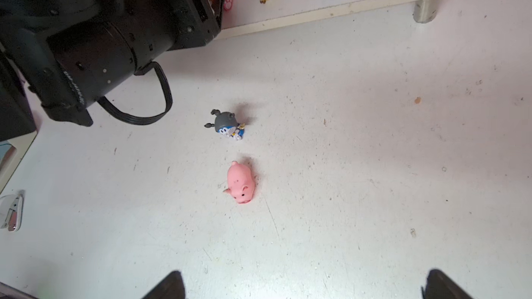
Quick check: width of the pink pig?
Approx. 0.035 metres
